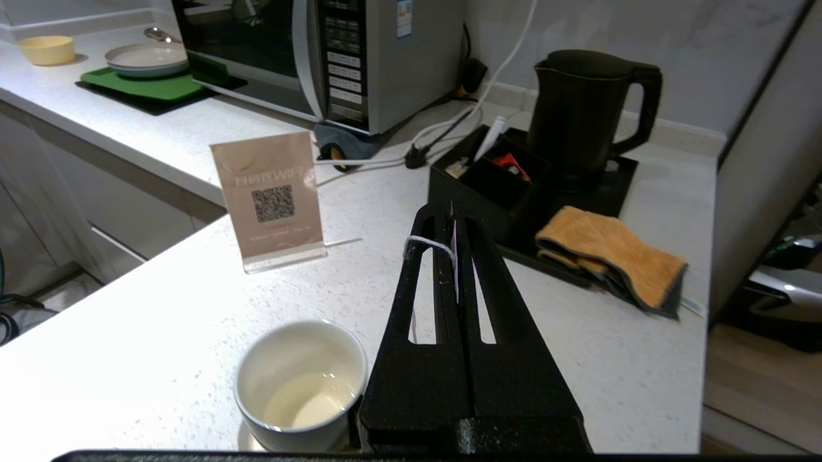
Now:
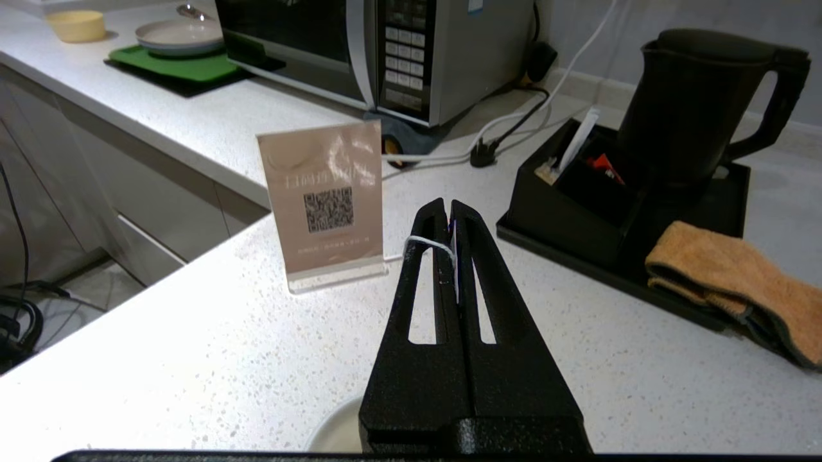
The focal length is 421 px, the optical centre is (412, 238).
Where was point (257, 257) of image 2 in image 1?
[218, 247]
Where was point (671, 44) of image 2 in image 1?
[555, 64]
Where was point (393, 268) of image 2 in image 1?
[332, 251]
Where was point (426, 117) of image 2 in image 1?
[367, 127]
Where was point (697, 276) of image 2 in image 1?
[571, 246]
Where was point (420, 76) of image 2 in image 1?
[359, 92]
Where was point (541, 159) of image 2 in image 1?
[454, 159]
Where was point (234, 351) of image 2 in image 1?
[198, 319]
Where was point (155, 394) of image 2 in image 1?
[134, 352]
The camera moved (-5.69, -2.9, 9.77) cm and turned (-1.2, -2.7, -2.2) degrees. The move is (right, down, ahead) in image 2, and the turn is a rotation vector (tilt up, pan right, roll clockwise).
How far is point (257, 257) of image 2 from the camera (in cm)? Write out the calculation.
Same point in image 1: (218, 247)
Lens distortion: small
With the camera's turn undone = (218, 247) rotated by (1.2, 2.7, 2.2) degrees = (242, 231)
Disparity in y = 231 - 257 = -26 px
Pixels from centre = 231 - 238 = -7 px
Depth = (focal length × move down - pixels from centre × move ahead) / disparity = (421 × (-2.9) - (-7) × 9.77) / (-26) = (-1220.9 - (-68.39)) / (-26) = -1152.51 / (-26) = 44.3 cm
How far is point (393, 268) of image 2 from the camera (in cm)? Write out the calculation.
Same point in image 1: (332, 251)
Lens distortion: small
With the camera's turn undone = (332, 251) rotated by (1.2, 2.7, 2.2) degrees = (352, 239)
Disparity in x = 352 - 393 = -41 px
Pixels from centre = 352 - 412 = -60 px
Depth = (focal length × move right - pixels from centre × move ahead) / disparity = (421 × (-5.69) - (-60) × 9.77) / (-41) = (-2395.49 - (-586.2)) / (-41) = -1809.29 / (-41) = 44.1 cm
